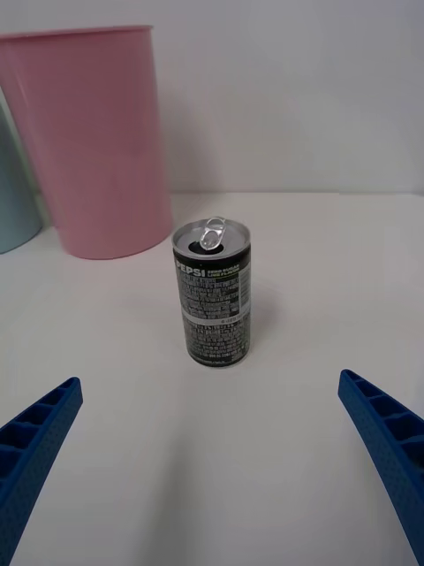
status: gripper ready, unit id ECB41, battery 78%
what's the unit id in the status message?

ECB41

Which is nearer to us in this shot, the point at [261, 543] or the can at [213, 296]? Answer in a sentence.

For the point at [261, 543] versus the can at [213, 296], closer to the camera is the point at [261, 543].

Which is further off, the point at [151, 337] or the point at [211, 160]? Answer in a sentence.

Of the point at [151, 337] and the point at [211, 160], the one sitting further away is the point at [211, 160].

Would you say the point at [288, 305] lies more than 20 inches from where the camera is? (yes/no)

no

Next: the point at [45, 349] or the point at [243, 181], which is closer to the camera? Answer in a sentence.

Of the point at [45, 349] and the point at [243, 181], nearest the camera position is the point at [45, 349].

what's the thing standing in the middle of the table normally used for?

it's normally used for holding a fizzy drink.

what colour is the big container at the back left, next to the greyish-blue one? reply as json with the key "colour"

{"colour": "pink"}

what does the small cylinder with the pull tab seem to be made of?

thin metal, likely aluminium

